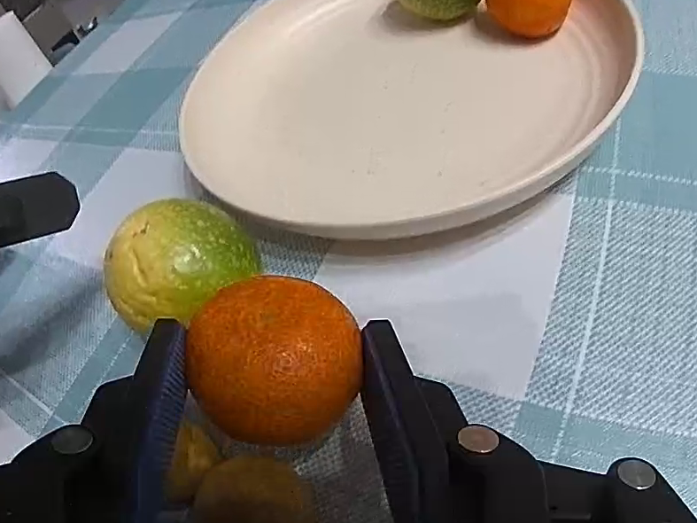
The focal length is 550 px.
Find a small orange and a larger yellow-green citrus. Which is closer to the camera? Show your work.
Small orange: at (273, 345), depth ≈ 10.8 cm
Larger yellow-green citrus: at (174, 253), depth ≈ 15.4 cm
Depths: 10.8 < 15.4
Answer: small orange
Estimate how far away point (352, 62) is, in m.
0.254
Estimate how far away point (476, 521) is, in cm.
6.2
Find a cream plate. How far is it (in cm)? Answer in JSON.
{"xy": [336, 113], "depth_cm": 23.3}
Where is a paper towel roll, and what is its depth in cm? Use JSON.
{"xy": [3, 45], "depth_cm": 57.4}
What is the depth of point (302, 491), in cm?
11.9
